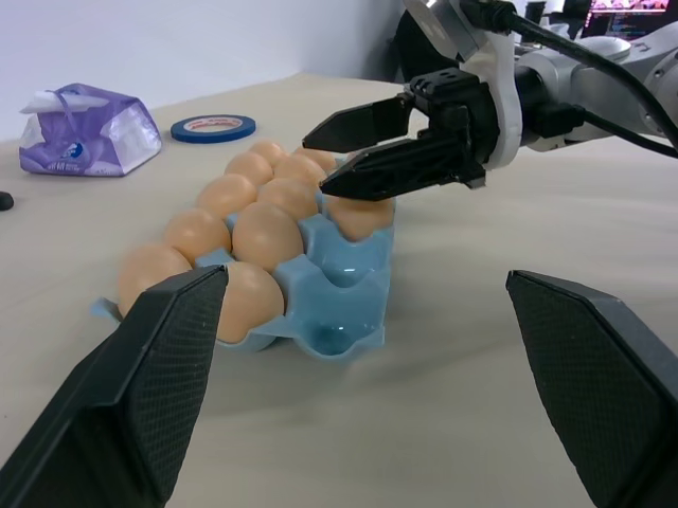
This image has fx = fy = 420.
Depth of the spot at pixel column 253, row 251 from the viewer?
About 217mm.
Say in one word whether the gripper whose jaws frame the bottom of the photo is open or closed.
Open
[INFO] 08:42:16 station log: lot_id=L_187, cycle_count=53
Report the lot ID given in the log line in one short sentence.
The lot ID is L_187.
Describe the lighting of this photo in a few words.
Bright, soft indoor lighting
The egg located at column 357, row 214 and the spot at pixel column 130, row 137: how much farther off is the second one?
About 197mm.
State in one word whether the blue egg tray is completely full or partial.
Partial
